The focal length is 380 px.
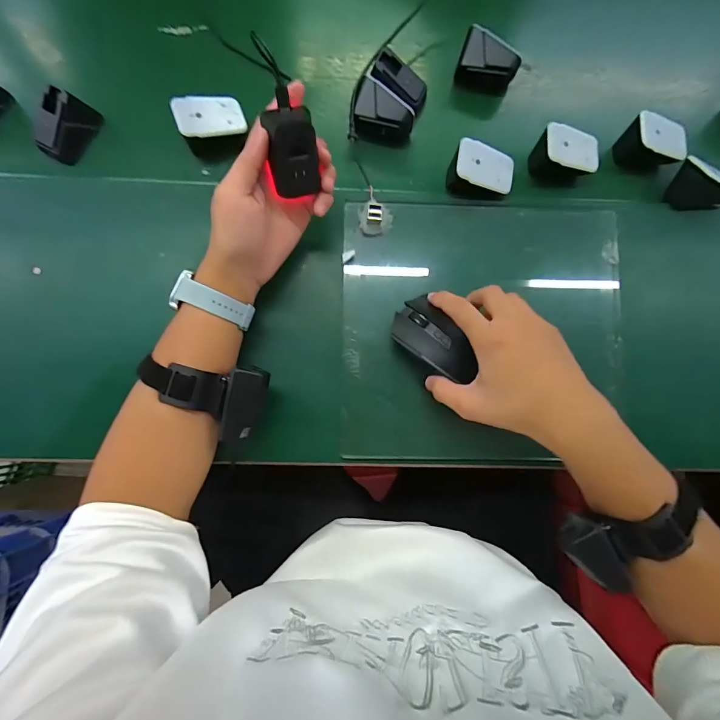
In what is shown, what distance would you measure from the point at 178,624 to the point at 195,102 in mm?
469

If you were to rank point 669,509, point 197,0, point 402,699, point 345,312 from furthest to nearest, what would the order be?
point 197,0 → point 345,312 → point 669,509 → point 402,699

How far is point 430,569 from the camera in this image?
0.382 m

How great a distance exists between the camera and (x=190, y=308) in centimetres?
34.4

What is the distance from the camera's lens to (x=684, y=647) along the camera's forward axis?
288mm

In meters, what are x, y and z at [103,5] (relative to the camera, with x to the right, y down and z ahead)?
(-0.497, -0.687, 0.741)

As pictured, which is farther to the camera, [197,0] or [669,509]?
[197,0]

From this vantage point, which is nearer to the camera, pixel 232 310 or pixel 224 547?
pixel 232 310

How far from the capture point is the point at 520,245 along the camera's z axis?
0.427 meters

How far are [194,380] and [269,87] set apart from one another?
3.044 ft

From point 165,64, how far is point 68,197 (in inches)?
20.37

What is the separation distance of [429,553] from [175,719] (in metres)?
0.260

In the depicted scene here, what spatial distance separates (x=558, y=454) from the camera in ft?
1.004

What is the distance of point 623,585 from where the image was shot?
0.303m

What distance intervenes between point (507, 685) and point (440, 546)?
0.146 m

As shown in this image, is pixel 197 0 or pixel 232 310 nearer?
pixel 232 310

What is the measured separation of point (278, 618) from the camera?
31.3 cm

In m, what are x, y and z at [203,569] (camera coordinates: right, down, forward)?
(-0.128, 0.172, 0.313)

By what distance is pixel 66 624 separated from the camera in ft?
0.747

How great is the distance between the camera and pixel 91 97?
0.901 metres

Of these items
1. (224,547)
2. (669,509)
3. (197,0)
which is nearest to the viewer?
(669,509)

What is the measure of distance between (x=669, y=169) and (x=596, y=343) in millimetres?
238

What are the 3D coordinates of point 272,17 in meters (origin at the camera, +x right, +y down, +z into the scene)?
(-0.189, -0.743, 0.829)
